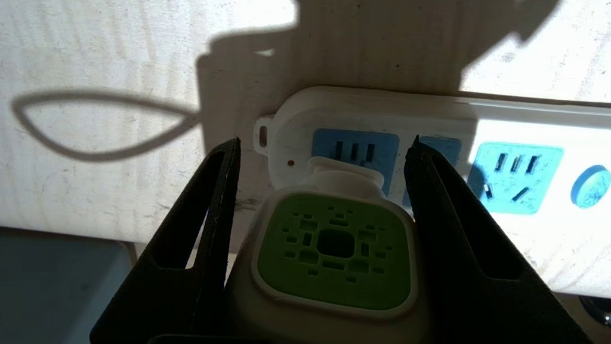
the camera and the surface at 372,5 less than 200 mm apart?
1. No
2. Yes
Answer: 2
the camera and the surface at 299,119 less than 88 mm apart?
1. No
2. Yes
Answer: 1
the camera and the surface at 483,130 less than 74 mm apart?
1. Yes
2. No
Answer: 2
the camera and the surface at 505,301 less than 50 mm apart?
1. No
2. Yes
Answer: 1
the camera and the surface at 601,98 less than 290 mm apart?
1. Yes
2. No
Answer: 1
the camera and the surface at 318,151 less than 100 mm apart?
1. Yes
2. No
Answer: 2
